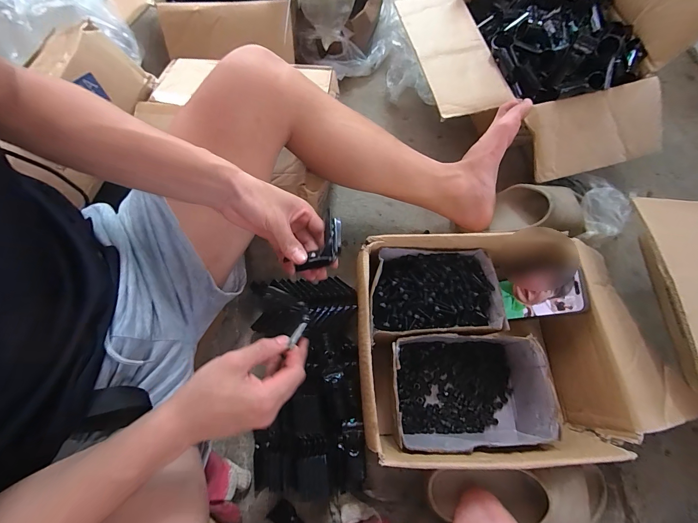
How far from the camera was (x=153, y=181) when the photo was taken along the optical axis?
36.3 cm

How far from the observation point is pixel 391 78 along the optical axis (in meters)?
0.740

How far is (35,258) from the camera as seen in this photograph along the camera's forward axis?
0.275 metres

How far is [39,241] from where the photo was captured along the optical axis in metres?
0.275

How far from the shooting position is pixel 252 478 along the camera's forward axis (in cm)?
49.1

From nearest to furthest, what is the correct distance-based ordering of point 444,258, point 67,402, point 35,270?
point 35,270
point 67,402
point 444,258

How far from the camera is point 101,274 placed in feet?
1.088

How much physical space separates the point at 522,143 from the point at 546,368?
46.3 centimetres

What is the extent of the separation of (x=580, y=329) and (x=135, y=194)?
64.7 cm

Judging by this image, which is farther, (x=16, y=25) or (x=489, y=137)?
(x=16, y=25)

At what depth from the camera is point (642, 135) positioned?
60.0 centimetres

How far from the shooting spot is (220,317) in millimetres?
568

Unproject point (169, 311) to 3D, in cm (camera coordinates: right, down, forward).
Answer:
(-23.9, 6.6, 43.2)

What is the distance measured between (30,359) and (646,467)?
2.644ft

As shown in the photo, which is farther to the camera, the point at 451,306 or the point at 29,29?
the point at 29,29

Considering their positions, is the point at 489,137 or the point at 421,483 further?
the point at 489,137

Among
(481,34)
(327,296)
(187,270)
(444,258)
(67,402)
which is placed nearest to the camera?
(67,402)

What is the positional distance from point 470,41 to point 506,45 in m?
0.070

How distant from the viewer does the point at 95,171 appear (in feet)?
1.161

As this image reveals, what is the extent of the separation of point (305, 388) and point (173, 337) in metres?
0.199

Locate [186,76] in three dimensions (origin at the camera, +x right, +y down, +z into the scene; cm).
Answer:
(-30.5, -34.7, 60.7)

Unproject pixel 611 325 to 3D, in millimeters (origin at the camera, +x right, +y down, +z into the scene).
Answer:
(363, 88, 447)

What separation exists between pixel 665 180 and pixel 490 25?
48.5 cm
